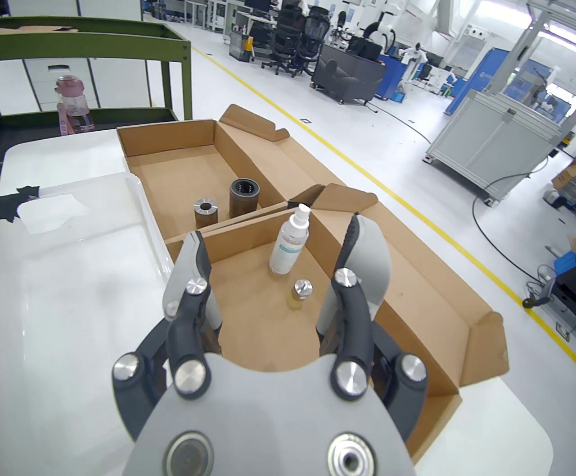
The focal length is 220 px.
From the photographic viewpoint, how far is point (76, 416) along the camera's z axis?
0.200 metres

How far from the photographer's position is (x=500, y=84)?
1.770 metres

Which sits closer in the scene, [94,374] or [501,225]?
[94,374]

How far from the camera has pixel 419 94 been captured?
17.940 feet

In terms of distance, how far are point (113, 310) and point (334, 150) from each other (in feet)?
7.210

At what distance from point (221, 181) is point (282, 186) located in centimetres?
14.8

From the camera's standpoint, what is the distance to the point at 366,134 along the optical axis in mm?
2649

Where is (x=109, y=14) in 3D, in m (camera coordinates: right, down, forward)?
(-1.152, -1.437, 1.289)

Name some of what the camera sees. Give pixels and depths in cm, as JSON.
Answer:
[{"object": "pink bottle", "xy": [73, 109], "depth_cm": 68.0}]

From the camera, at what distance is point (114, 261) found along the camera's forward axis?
1.041 ft

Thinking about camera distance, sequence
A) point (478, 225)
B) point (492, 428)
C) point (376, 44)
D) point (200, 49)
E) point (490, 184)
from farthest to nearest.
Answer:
point (200, 49) > point (376, 44) > point (490, 184) > point (478, 225) > point (492, 428)

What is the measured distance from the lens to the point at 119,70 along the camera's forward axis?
150.5cm

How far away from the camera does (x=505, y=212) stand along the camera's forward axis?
2.107 metres

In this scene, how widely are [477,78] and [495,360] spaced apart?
6184 millimetres

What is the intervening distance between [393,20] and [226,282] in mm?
4066

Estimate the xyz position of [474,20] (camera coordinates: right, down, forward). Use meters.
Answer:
(4.693, -5.008, 4.476)

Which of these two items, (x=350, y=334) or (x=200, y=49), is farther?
(x=200, y=49)

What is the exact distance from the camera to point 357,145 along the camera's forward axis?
2.355 m
